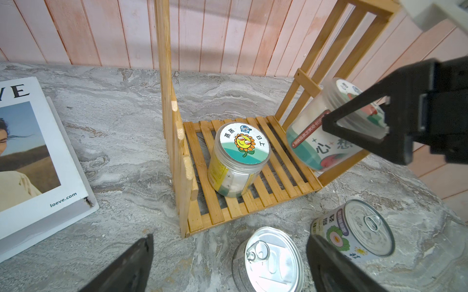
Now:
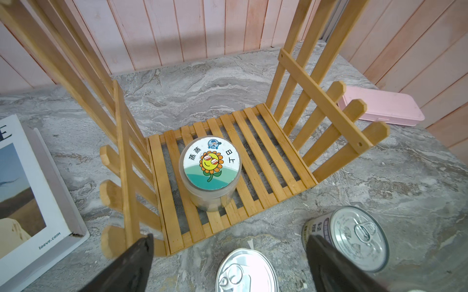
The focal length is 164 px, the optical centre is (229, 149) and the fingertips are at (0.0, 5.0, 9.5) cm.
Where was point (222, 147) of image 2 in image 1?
[253, 132]
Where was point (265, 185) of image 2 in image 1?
[278, 182]
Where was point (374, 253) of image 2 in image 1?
[382, 241]
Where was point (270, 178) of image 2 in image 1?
[282, 176]
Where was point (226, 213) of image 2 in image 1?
[244, 201]
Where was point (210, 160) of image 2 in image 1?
[244, 140]
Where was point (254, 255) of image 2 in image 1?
[278, 235]
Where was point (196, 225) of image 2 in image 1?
[216, 208]
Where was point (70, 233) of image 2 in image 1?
[86, 196]
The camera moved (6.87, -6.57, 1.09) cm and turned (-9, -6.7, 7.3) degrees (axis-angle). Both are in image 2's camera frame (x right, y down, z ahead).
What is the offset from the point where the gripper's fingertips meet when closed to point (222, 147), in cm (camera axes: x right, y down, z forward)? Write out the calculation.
In image 1: (253, 132)
Lens distortion: small
With the camera's turn undone = (253, 132) rotated by (9, 6.7, -7.3) degrees = (270, 100)
Disparity in x = 270 - 222 = 48 px
Pixels from centre = 270 - 229 = 41 px
Depth = (focal length * move right - pixels from centre * move ahead) / disparity = (164 * 6.87 - 41 * 1.09) / 48 = (1126.68 - 44.69) / 48 = 1081.99 / 48 = 22.5 cm
Right of the camera = (x - centre x) * depth / focal length = (222 - 229) * 22.5 / 164 = -1.0 cm
Down from the camera = (y - centre y) * depth / focal length = (147 - 149) * 22.5 / 164 = -0.3 cm
Offset = (right, down, depth) - fingertips = (-1.0, -0.3, 22.5) - (0.0, 5.0, 9.5) = (-1.0, -5.3, 13.0) cm
Would closing now pinch that exact spot? no
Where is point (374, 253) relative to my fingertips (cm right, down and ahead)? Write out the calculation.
In image 1: (382, 241)
Lens distortion: small
With the camera's turn undone = (382, 241) rotated by (9, 6.7, -7.3) degrees = (420, 197)
Disparity in y = 197 - 253 = -56 px
Pixels from centre = 197 - 149 = 48 px
Depth = (focal length * move down - pixels from centre * move ahead) / disparity = (164 * (-6.57) - 48 * 1.09) / (-56) = (-1077.48 - 52.32) / (-56) = -1129.8 / (-56) = 20.2 cm
Right of the camera: about 17.9 cm
Down from the camera: about 12.1 cm
Offset = (right, down, depth) - fingertips = (17.9, 12.1, 20.2) - (0.0, 5.0, 9.5) = (17.9, 7.1, 10.7) cm
Would closing now pinch that exact spot? no
